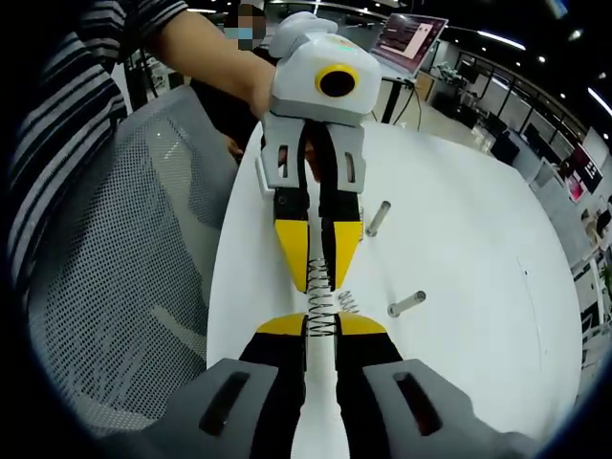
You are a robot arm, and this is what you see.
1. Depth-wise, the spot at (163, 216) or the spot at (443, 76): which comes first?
The spot at (163, 216)
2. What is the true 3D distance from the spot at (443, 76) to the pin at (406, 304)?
5.247 m
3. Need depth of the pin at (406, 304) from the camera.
0.173 m
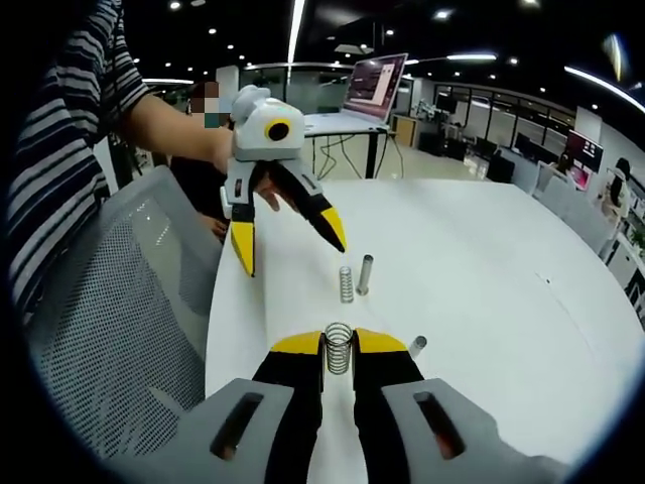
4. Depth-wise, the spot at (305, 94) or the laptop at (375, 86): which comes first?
The laptop at (375, 86)
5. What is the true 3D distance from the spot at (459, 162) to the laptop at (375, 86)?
4.631 m
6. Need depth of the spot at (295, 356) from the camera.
0.080 m
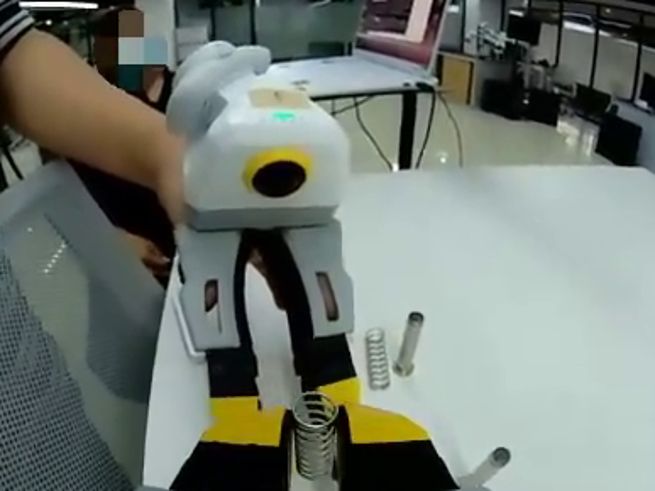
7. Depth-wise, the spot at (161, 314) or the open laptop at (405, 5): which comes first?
The spot at (161, 314)
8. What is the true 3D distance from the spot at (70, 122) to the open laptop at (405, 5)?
0.628 m
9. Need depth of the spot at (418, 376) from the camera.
0.261 m
